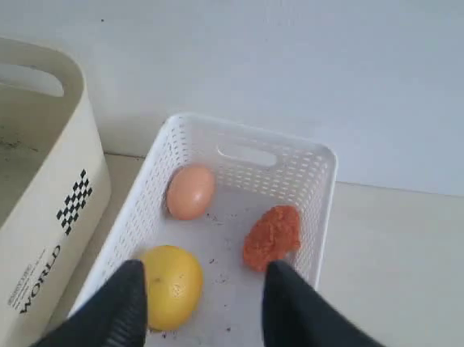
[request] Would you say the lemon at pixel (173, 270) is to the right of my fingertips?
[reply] nope
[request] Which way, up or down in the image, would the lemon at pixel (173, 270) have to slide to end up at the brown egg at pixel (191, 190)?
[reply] up
